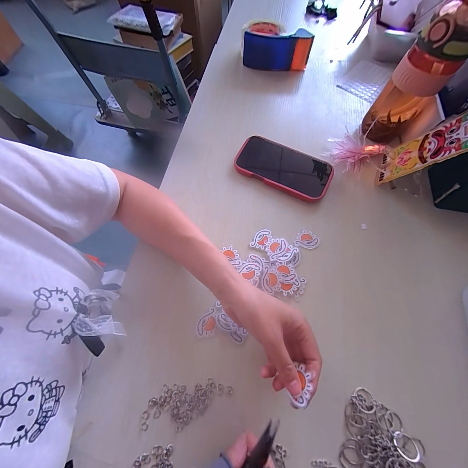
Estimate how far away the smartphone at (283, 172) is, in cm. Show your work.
Edges: (239, 150), (328, 186)
Real size across the view ≈ 17.1 cm
Size in the image = √((328 − 239)² + (186 − 150)²) = 96 px
Focal length ≈ 210 px
Distance = focal length × real size / size in the image = 210 × 17.1 / 96 = 37.4 cm
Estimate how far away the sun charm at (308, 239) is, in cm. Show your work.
Edges: (294, 242), (319, 242)
Real size across the view ≈ 4.0 cm
Size in the image = 319 − 294 = 25 px
Distance = focal length × real size / size in the image = 210 × 4.0 / 25 = 33.6 cm
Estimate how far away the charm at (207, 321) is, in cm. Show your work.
Edges: (211, 307), (211, 335)
Real size across the view ≈ 3.8 cm
Size in the image = 335 − 307 = 28 px
Distance = focal length × real size / size in the image = 210 × 3.8 / 28 = 28.5 cm
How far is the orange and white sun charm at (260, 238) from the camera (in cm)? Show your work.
Edges: (267, 229), (253, 248)
Real size across the view ≈ 3.7 cm
Size in the image = √((267 − 253)² + (248 − 229)²) = 24 px
Distance = focal length × real size / size in the image = 210 × 3.7 / 24 = 32.4 cm
